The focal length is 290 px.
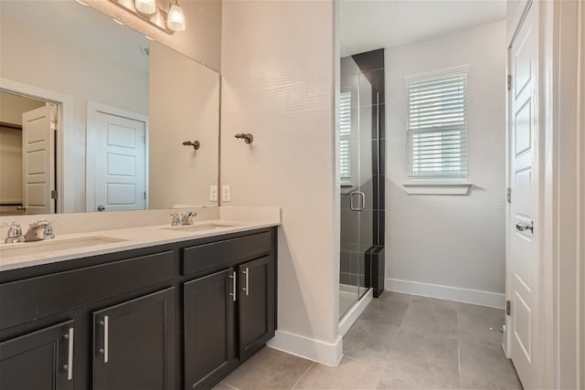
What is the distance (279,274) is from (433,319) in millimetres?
1448

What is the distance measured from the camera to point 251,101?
212 centimetres

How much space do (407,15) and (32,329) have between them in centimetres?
326

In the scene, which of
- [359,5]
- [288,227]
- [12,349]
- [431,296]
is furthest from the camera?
[431,296]

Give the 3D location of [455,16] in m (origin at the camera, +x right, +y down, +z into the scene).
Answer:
(1.50, -1.64, 2.63)

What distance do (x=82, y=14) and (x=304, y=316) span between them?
215 centimetres

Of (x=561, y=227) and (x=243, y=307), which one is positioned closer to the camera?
(x=561, y=227)

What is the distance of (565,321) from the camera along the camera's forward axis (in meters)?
1.10

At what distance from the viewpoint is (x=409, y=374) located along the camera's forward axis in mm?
1690

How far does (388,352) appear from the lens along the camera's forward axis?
193 cm

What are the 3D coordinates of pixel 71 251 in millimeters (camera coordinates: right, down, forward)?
(-745, 191, 968)

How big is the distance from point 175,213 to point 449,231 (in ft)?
8.46

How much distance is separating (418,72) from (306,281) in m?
2.50

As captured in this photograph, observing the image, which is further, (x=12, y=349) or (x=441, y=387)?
(x=441, y=387)

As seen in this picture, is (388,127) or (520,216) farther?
(388,127)

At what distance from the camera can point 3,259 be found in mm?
835

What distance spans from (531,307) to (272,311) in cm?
144

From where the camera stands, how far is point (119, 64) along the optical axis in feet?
5.46

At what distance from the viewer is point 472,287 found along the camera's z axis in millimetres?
2809

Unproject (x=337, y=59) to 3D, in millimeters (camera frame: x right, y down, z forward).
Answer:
(295, -881, 1866)

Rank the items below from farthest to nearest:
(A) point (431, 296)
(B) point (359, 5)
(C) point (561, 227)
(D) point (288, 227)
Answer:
1. (A) point (431, 296)
2. (B) point (359, 5)
3. (D) point (288, 227)
4. (C) point (561, 227)

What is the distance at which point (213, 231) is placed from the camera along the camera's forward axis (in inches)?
59.0

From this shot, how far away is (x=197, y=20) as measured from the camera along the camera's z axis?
2059 mm
